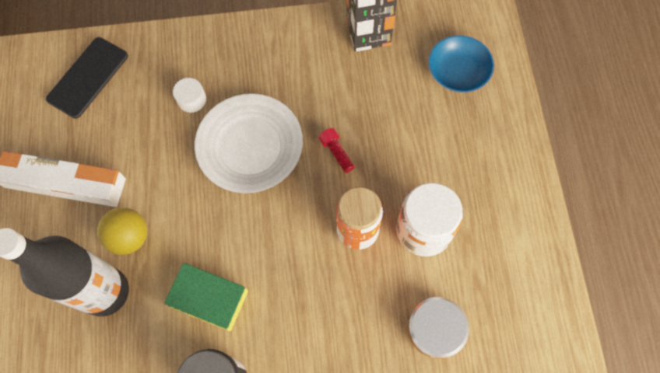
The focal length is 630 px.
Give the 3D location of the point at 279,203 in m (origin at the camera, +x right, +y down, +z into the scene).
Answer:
(-0.080, 0.027, 0.997)

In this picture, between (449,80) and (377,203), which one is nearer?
(377,203)

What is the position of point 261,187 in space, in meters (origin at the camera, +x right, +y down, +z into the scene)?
(-0.107, 0.002, 0.985)

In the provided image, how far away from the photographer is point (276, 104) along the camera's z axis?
40.71 inches

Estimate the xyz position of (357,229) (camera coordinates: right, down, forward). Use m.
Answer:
(0.038, 0.060, 0.869)

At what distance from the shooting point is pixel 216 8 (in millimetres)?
1866

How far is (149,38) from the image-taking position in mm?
1103

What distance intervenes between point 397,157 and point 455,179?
0.328 feet

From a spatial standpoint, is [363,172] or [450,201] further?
[363,172]

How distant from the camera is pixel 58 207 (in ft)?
3.286

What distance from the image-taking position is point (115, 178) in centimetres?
97.6

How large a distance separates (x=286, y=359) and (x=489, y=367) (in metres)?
0.295

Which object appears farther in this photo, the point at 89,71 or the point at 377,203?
the point at 89,71

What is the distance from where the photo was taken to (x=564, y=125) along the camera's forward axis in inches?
67.72

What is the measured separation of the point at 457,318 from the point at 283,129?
1.328 feet

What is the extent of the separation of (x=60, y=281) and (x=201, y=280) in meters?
0.219

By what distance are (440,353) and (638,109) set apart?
1185mm

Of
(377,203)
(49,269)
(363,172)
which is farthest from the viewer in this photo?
(363,172)

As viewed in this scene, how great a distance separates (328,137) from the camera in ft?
3.282

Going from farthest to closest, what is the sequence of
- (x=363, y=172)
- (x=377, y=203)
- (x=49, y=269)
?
(x=363, y=172) → (x=377, y=203) → (x=49, y=269)

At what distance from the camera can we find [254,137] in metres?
1.031

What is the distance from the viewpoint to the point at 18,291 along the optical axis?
3.140ft

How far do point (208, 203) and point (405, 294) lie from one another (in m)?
0.340
